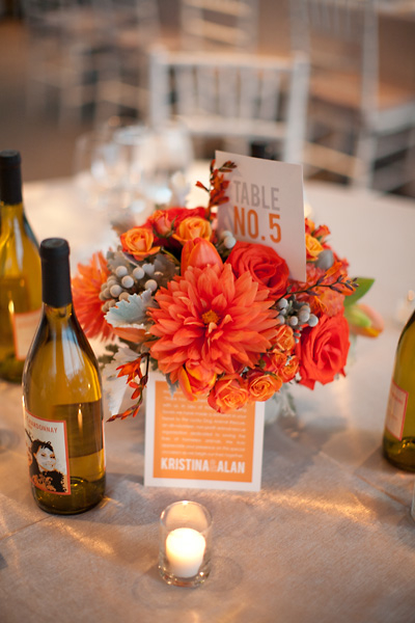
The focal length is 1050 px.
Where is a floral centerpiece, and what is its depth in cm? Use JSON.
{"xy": [218, 307], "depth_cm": 101.5}
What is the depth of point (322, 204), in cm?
183.5
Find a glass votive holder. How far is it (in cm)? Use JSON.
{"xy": [185, 544], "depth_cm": 100.1}
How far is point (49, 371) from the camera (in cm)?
108.3
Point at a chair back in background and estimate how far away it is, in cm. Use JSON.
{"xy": [232, 97], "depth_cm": 328.2}
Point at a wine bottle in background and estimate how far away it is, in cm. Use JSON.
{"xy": [62, 398], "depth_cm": 108.6}
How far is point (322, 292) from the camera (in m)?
1.083
